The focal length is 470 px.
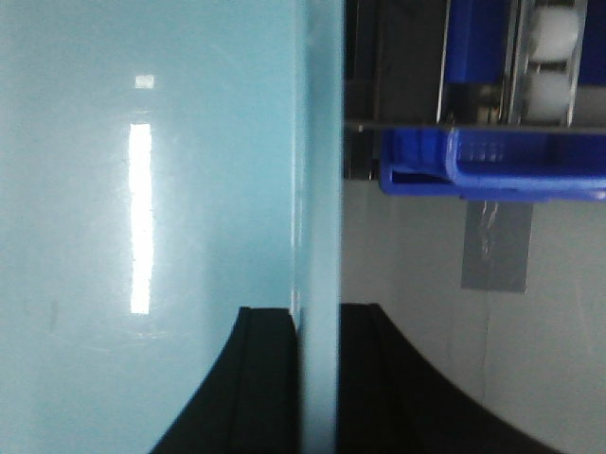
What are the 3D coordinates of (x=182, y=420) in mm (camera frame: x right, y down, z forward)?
(-18, 32, 72)

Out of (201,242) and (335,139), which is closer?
(335,139)

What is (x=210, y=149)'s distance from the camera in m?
0.17

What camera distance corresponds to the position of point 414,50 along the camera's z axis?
10.41 inches

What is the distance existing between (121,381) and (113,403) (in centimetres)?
1.2

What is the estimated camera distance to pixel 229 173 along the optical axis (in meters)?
0.17

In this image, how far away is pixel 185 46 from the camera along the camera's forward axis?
0.17m

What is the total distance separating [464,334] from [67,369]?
989 millimetres

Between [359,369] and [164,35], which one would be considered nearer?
[359,369]

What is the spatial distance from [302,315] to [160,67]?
119mm

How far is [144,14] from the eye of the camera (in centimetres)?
17.3

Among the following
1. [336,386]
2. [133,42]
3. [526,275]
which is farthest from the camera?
[526,275]

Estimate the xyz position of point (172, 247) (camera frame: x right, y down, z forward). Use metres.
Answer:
(-0.048, 0.013, 0.175)

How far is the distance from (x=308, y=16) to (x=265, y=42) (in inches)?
3.84

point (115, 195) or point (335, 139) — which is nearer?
point (335, 139)

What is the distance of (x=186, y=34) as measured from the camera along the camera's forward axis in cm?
17.1

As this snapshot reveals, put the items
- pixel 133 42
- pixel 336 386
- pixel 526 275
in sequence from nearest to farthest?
1. pixel 336 386
2. pixel 133 42
3. pixel 526 275

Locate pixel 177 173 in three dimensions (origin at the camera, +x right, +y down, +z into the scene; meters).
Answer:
(-0.046, -0.014, 0.173)

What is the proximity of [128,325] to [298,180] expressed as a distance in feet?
0.32

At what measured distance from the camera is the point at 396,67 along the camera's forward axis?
0.870ft

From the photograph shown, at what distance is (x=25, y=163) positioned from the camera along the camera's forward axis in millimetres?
174

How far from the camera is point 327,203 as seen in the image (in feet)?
0.32

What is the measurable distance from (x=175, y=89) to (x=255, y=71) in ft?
0.11
